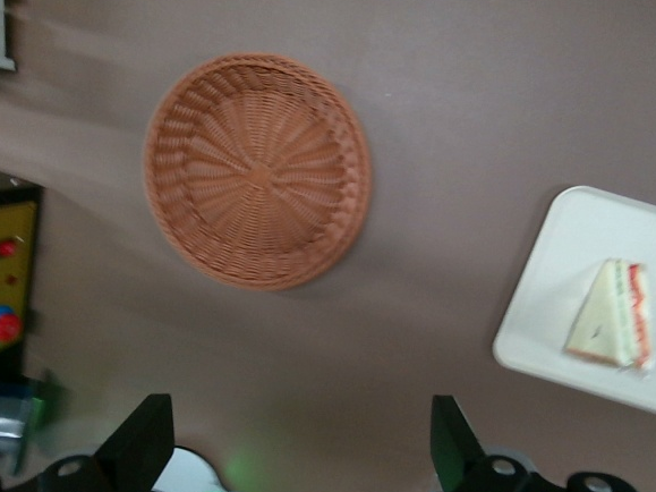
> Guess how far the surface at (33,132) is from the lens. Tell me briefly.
Approximately 25.3 inches.
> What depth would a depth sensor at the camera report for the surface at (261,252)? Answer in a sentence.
The surface at (261,252) sits about 24.3 inches away.
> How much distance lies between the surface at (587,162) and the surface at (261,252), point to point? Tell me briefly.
Around 17.4 inches.
